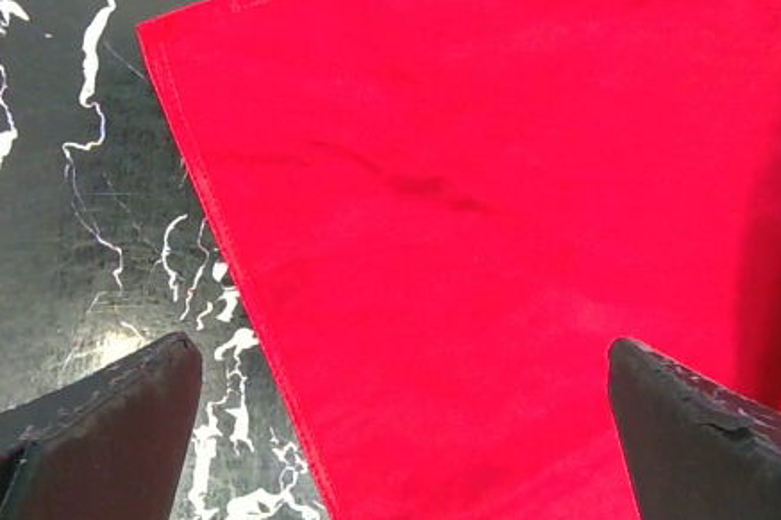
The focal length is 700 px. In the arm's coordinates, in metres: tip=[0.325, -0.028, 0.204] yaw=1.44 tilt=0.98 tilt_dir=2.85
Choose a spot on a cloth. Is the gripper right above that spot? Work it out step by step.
Cloth: at (488, 149)
Spot straight below the gripper: (318, 337)
Error right in the image ≈ 0.085 m
Error up in the image ≈ 0.098 m
Image right, in the arm's axes = (cos(yaw), sin(yaw)) = (cos(1.44), sin(1.44)) = (0.130, 0.991)
Image up, in the arm's axes = (-sin(yaw), cos(yaw)) = (-0.991, 0.130)
Move = error right · image right + error up · image up = 0.085 · (0.130, 0.991) + 0.098 · (-0.991, 0.130) = (-0.086, 0.097) m
Goal = tip + move = (0.325, -0.028) + (-0.086, 0.097) = (0.239, 0.069) m
Length of the move = √((-0.086)² + 0.097²) = 0.130 m
Lined up (within 0.02 m)? 0.130 ≥ 0.02, so no
